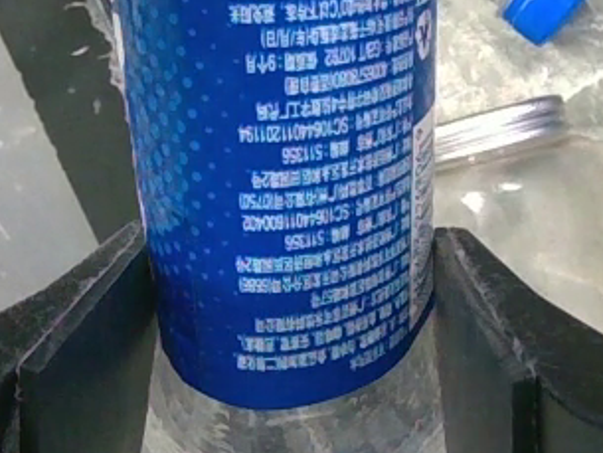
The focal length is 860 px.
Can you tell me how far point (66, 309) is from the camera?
0.104 m

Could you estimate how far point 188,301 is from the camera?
0.119 metres

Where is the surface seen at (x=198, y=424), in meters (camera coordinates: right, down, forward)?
(-0.015, 0.028, 0.129)

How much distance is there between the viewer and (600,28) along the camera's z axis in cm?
30.0

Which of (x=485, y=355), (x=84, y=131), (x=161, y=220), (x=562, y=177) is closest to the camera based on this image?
(x=485, y=355)

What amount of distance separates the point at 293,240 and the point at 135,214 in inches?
11.25

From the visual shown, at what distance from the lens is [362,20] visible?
3.98 inches

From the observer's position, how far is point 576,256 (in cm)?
31.7

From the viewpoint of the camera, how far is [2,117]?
0.411 m

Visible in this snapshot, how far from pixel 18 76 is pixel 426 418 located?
1.056 ft

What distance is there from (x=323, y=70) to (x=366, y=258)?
0.028 metres

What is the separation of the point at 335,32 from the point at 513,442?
0.163 ft

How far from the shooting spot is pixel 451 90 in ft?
1.067

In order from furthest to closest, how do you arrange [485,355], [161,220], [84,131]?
1. [84,131]
2. [161,220]
3. [485,355]

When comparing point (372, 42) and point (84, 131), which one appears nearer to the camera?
point (372, 42)

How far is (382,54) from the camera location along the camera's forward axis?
105 mm

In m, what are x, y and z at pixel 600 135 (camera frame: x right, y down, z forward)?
(0.109, -0.033, 0.307)

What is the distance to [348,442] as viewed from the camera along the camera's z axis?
5.08 inches

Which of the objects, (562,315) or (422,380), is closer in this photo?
(562,315)

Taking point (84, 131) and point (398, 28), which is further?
point (84, 131)

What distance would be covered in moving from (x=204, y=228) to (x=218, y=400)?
0.027 m

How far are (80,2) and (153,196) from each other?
0.291 m

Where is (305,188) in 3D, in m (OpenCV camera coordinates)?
(0.001, -0.005, 0.108)
